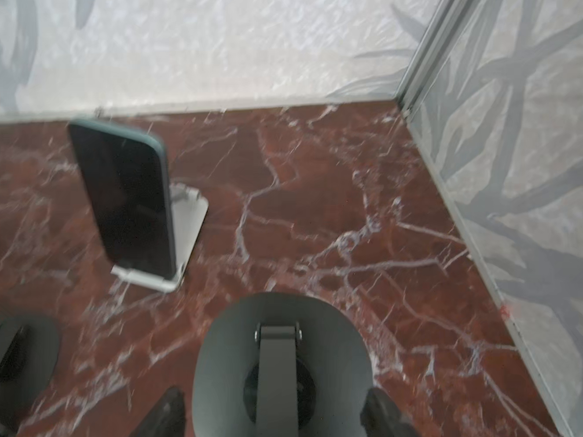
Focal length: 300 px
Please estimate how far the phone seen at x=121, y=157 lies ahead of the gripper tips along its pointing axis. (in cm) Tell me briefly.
15.2 cm from the fingertips.
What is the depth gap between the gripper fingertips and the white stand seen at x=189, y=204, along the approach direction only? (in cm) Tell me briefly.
Roughly 26.1 cm ahead of the tips.
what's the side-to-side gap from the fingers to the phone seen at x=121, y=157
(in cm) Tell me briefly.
It comes to 10.4 cm to the left.
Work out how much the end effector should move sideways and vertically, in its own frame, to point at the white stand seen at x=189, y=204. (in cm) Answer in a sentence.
The gripper should go 9.0 cm to the left and 4.2 cm down.
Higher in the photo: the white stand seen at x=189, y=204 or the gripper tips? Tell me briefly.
In the photo, the white stand seen at x=189, y=204 appears higher than the gripper tips.
